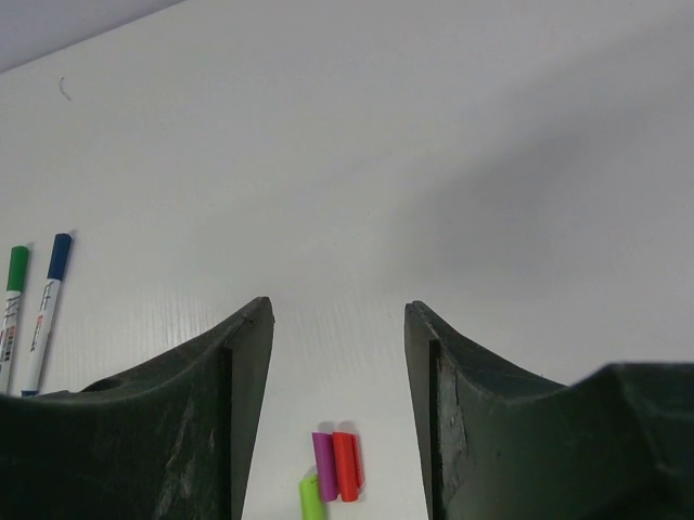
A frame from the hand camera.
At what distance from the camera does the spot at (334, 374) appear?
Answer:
29.5cm
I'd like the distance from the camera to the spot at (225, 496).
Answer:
10.0cm
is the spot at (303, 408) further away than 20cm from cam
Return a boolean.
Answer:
true
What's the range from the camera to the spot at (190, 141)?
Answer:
38.1cm
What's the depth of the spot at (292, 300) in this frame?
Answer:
31.7cm
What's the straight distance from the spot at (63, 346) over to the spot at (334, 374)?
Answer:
23.5cm
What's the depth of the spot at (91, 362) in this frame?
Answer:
34.1cm
